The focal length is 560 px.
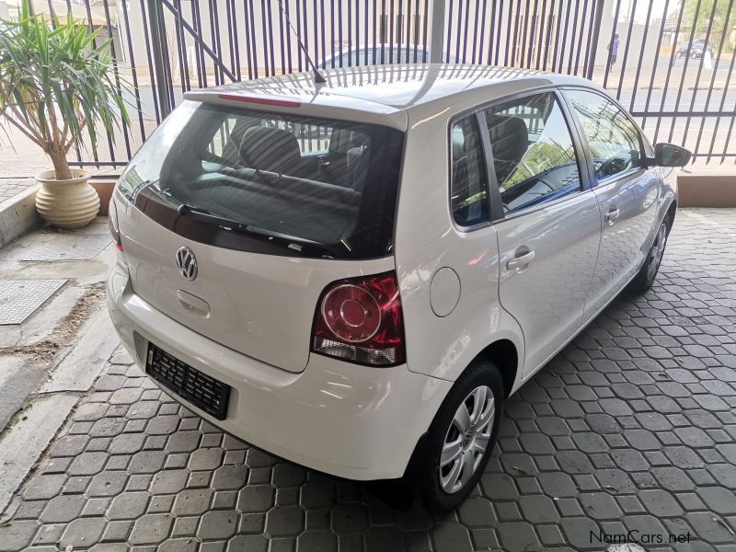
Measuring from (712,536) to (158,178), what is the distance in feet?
8.70

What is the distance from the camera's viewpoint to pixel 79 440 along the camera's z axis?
2.68 meters

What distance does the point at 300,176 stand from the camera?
2025 mm

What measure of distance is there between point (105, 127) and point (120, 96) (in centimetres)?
32

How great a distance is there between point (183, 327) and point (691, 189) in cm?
634

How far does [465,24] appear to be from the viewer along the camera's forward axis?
634 cm

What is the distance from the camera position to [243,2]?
5.93m

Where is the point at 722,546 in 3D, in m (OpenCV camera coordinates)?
(1.39, 1.06, 2.20)

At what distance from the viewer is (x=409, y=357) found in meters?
1.80

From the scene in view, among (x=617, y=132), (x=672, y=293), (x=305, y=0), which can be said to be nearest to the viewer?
(x=617, y=132)

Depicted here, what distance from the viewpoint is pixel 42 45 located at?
463 cm

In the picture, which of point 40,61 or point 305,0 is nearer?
point 40,61

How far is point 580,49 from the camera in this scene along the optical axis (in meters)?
6.46

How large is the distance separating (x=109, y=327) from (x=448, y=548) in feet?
8.45

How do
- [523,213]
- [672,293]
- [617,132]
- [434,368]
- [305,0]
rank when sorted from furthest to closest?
[305,0], [672,293], [617,132], [523,213], [434,368]

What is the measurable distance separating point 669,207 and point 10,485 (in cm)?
432

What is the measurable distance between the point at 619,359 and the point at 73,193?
4.83m

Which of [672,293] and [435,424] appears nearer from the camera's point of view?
[435,424]

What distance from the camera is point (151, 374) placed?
2.33 meters

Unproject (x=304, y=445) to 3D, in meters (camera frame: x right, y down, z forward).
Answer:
(-0.21, 0.56, 1.87)

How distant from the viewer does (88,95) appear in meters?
4.71

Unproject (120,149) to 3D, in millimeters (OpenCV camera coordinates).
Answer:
(-3822, -1950, 8664)
